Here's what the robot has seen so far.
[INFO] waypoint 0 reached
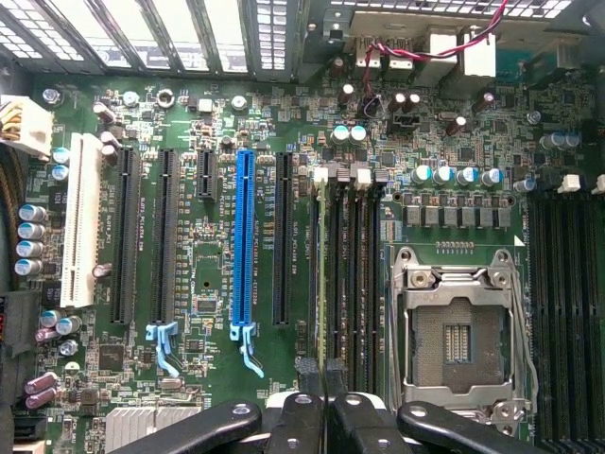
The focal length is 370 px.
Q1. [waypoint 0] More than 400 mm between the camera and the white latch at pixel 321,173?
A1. No.

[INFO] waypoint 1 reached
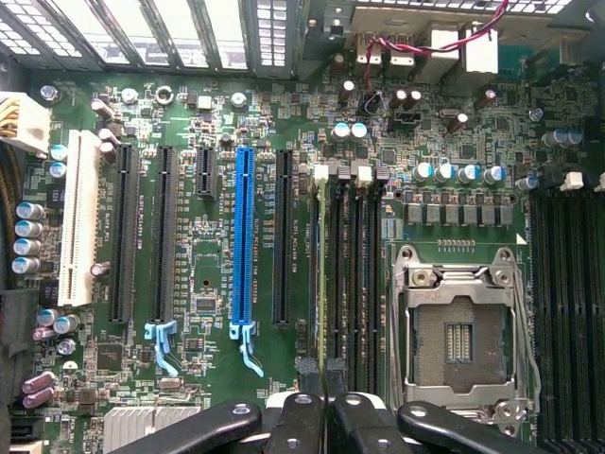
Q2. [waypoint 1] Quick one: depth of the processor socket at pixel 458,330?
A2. 201 mm.

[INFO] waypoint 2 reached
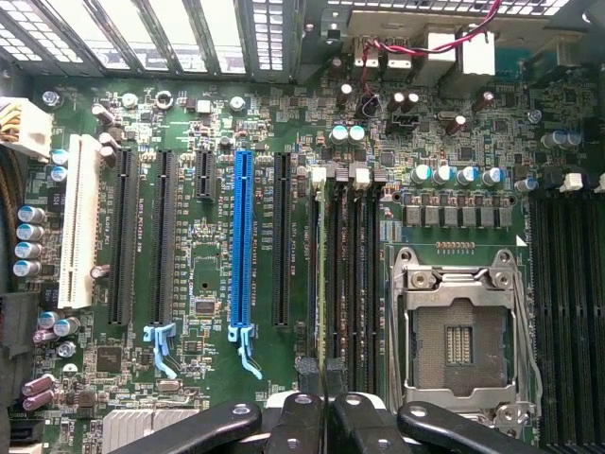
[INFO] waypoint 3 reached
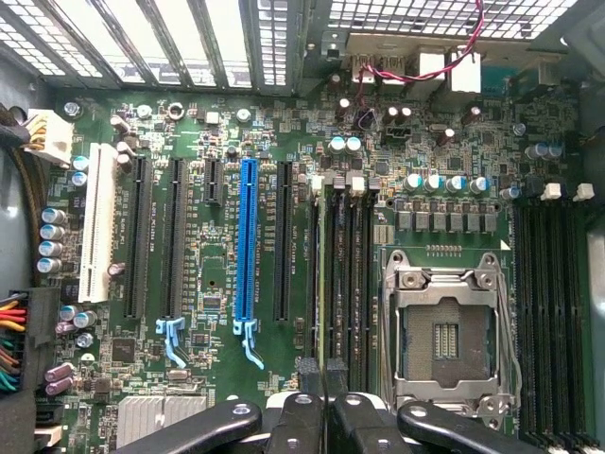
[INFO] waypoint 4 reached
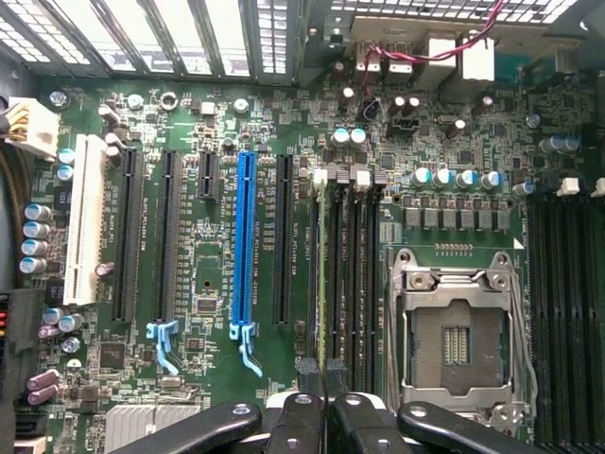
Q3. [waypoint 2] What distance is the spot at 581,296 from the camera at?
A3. 205 mm.

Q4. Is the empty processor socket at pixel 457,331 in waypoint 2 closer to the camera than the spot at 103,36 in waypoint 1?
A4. No.

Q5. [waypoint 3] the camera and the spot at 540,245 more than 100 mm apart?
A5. Yes.

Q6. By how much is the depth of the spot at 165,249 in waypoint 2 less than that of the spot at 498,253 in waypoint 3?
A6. 33 mm.

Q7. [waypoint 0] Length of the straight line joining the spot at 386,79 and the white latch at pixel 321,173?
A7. 72 mm.

